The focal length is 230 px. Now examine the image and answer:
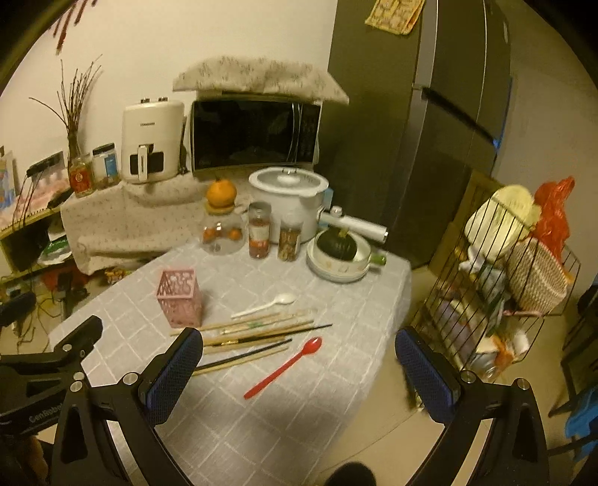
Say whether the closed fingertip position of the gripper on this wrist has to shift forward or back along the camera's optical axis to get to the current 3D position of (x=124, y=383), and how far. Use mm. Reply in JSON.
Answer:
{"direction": "back", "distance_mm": 71}

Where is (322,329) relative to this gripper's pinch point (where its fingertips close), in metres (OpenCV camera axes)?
(0.045, 0.102, 0.340)

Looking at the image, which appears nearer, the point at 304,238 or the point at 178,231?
the point at 304,238

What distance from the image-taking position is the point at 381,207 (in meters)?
0.81

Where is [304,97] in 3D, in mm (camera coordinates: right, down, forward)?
(15, -569, 646)

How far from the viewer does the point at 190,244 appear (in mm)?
639

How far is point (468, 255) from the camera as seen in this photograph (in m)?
0.42

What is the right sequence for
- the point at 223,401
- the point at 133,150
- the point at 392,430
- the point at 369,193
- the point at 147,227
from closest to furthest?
the point at 223,401, the point at 392,430, the point at 133,150, the point at 147,227, the point at 369,193

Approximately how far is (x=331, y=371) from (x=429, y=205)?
2.495 feet

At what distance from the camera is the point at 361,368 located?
1.317ft

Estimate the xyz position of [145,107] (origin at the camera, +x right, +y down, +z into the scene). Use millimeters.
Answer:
(-497, -498, 483)

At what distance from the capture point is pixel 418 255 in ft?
3.33

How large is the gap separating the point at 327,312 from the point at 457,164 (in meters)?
0.83

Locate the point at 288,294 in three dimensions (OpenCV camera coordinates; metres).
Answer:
(-0.027, 0.072, 0.528)

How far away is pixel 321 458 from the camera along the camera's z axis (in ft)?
0.84

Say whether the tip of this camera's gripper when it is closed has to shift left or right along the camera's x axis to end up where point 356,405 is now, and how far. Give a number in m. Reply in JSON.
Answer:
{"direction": "right", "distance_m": 0.096}

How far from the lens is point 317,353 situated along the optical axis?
42.1cm

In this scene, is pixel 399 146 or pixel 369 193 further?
pixel 369 193

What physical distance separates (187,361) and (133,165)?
805mm

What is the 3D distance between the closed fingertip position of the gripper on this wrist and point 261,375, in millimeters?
298

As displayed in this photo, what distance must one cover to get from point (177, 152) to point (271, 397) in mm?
807

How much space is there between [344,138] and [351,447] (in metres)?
1.13

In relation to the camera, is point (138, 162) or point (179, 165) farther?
point (179, 165)

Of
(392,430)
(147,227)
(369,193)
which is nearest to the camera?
(392,430)

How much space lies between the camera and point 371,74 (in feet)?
2.10

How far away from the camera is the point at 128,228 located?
664mm

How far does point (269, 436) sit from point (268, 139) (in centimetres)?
80.9
